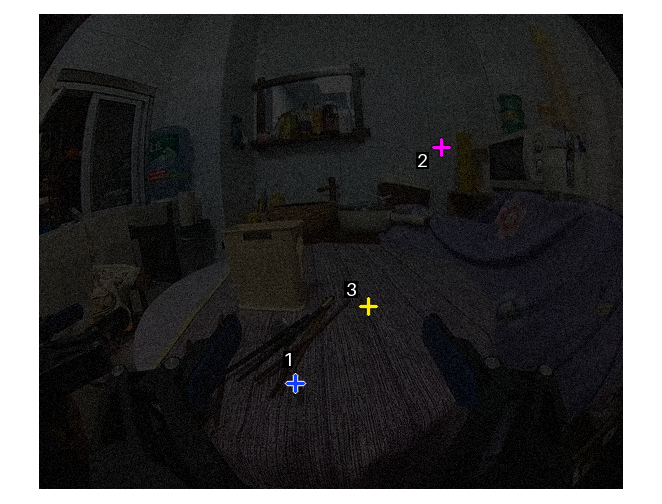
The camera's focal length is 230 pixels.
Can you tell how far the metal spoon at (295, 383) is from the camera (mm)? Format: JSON {"result_mm": 221}
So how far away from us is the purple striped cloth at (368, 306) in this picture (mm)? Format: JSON {"result_mm": 396}
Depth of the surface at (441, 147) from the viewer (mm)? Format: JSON {"result_mm": 1230}
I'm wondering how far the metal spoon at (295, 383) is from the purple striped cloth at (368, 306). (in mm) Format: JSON {"result_mm": 212}
